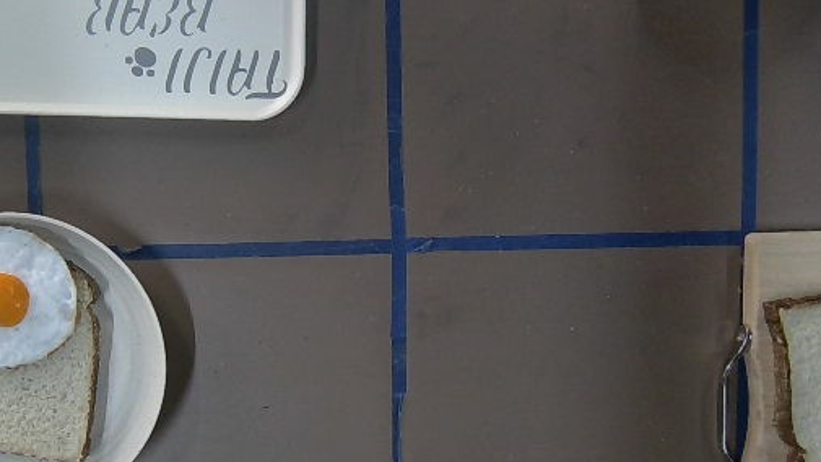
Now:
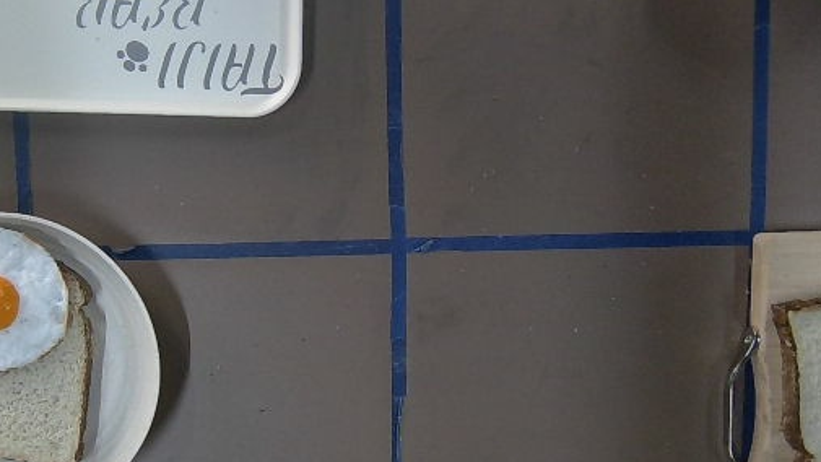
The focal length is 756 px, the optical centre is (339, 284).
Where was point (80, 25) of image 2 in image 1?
[90, 31]
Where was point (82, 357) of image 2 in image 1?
[89, 353]
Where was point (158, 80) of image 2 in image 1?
[165, 85]
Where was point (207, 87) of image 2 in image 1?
[212, 91]
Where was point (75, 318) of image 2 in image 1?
[83, 315]
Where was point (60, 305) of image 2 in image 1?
[69, 302]
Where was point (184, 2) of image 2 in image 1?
[191, 9]
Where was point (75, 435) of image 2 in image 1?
[83, 430]
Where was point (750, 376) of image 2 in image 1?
[743, 373]
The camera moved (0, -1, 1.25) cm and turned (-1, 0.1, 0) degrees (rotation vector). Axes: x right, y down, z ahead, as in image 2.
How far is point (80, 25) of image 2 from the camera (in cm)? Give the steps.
Match in image 1: (90, 31)
Lens distortion: small
Without the rotation = (90, 31) rotated by (1, -0.1, 0) degrees = (87, 16)
Disparity in y = 16 − 25 = -9 px, too small to triangulate
Estimated depth ≈ 48.2 cm
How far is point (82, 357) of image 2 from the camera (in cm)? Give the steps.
Match in image 1: (89, 353)
Lens distortion: small
Without the rotation = (89, 353) rotated by (1, -0.1, 0) degrees = (88, 340)
Disparity in y = 340 − 357 = -17 px
Pixels from centre = 340 − 284 = 56 px
Depth = (focal length × move down − pixels from centre × move ahead) ÷ disparity = (756 × (-1) − 56 × 1.25) ÷ (-17) = (-756 − 70) ÷ (-17) = -826 ÷ (-17) = 48.6 cm
